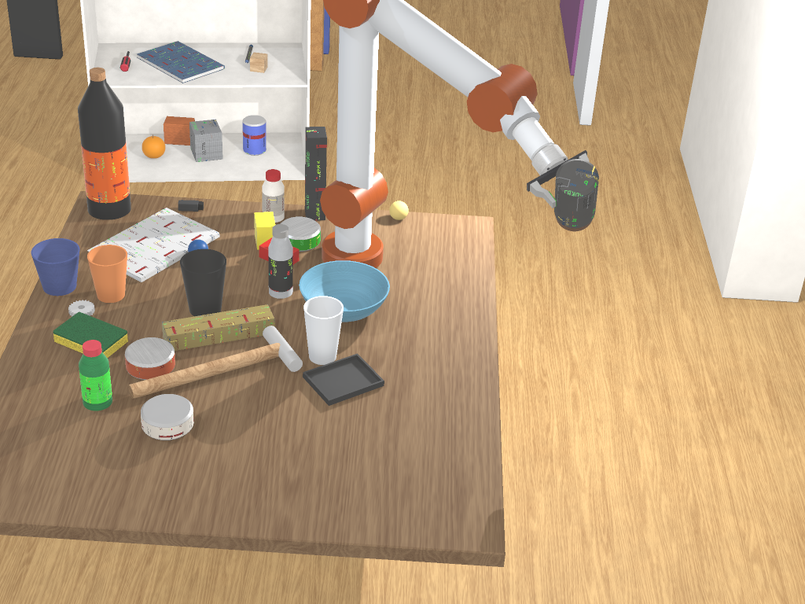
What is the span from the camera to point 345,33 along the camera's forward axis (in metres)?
2.311

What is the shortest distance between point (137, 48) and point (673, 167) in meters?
1.753

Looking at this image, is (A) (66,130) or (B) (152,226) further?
(A) (66,130)

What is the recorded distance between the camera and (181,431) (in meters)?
2.133

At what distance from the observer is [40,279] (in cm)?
244.4

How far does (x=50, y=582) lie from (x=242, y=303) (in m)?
0.742

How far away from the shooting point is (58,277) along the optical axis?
242.2 centimetres

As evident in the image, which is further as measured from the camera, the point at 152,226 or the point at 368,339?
the point at 152,226

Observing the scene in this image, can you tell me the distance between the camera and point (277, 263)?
243.9 centimetres

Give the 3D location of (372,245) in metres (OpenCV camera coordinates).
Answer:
(-0.060, -0.111, 2.587)

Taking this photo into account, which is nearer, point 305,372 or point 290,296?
point 305,372

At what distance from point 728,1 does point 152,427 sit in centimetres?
242.1

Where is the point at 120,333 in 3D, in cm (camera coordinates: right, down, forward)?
(-50.0, 5.5, 232.7)

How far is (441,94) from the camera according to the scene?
4.638 meters

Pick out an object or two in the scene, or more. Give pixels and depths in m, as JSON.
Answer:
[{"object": "cup", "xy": [204, 280], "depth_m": 2.357}]

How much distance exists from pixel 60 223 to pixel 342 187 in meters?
1.607

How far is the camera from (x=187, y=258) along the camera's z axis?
7.879 feet

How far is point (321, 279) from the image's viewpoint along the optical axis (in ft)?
8.169
